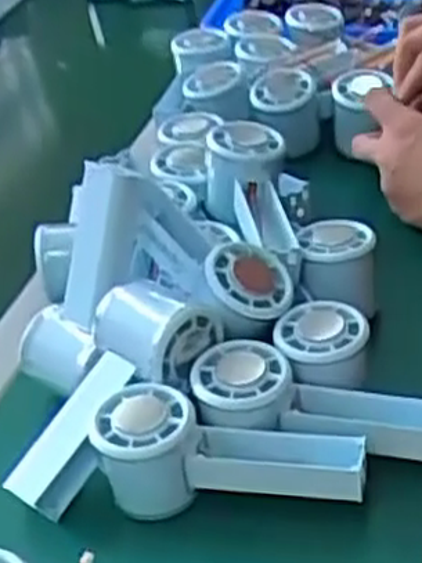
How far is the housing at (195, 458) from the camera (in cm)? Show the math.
Edge pixels: (98, 463), (364, 440)
True size ≈ 15.2 cm
Apparent size = √((364 - 98)² + (463 - 440)²) = 267 px
Focal length ≈ 950 px
Distance from the camera = focal length × true size / apparent size = 950 × 15.2 / 267 = 54.1 cm
